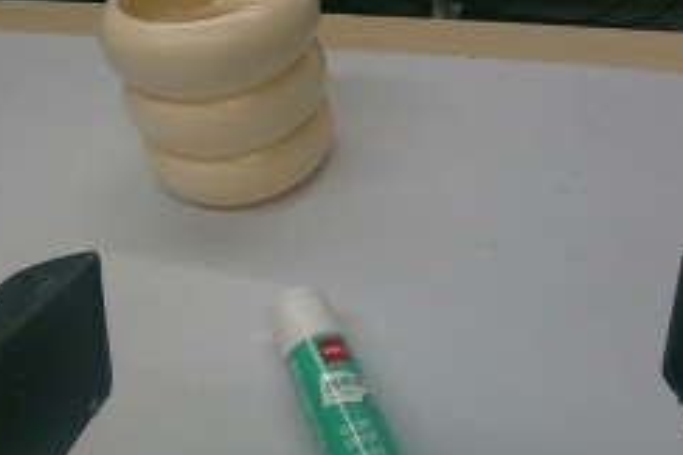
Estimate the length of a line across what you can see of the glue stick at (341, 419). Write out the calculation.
Actual size ~ 2.2 cm
Edges: (317, 431), (378, 403)
Apparent size = sqrt((378 - 317)**2 + (431 - 403)**2) = 67 px
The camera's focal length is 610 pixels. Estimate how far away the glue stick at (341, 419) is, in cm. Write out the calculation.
Depth = focal length * actual size / apparent size = 610 * 2.2 / 67 = 20.0 cm
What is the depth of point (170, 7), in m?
0.309
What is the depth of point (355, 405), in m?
0.199
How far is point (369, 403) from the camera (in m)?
0.202
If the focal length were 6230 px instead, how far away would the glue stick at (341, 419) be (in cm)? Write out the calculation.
Depth = focal length * actual size / apparent size = 6230 * 2.2 / 67 = 204.6 cm
